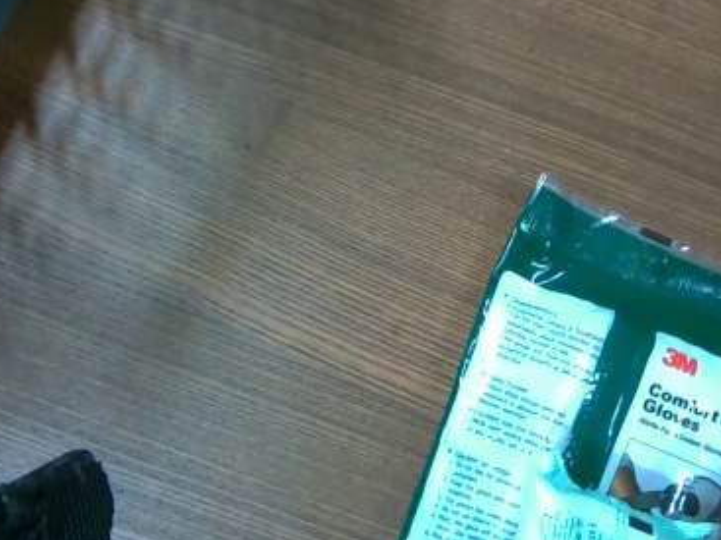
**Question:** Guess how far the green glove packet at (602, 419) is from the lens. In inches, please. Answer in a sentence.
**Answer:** The distance from the camera to the green glove packet at (602, 419) comes out to 10.1 inches.

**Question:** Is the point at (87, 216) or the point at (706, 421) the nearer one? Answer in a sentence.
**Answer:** Of the point at (87, 216) and the point at (706, 421), the lower depth value goes to the point at (706, 421).

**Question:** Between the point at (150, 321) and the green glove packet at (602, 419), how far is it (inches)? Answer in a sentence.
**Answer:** The distance of the green glove packet at (602, 419) from the point at (150, 321) is about 7.7 inches.

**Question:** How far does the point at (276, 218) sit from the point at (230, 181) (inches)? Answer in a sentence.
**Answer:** The segment joining the point at (230, 181) and the point at (276, 218) has a length of 1.0 inches.

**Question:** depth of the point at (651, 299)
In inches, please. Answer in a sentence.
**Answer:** By my estimate, the point at (651, 299) is 10.4 inches from the camera.

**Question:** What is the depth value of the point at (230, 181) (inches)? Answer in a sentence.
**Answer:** In this image, the depth of the point at (230, 181) is roughly 11.6 inches.

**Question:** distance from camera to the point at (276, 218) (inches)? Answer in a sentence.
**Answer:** The distance from the camera to the point at (276, 218) comes out to 11.4 inches.

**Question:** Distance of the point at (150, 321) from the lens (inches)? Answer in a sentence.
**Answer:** The point at (150, 321) has a depth from the camera of 11.2 inches.

